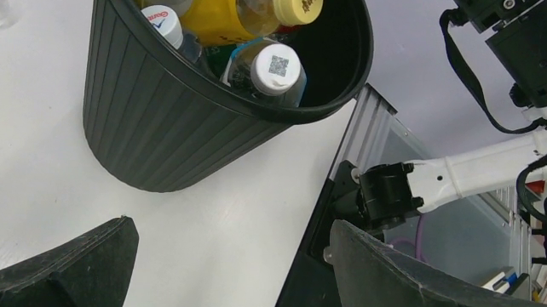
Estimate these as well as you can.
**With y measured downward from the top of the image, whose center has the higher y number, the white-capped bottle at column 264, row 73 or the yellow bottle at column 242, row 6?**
The white-capped bottle.

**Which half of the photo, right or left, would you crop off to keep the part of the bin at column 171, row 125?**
Right.

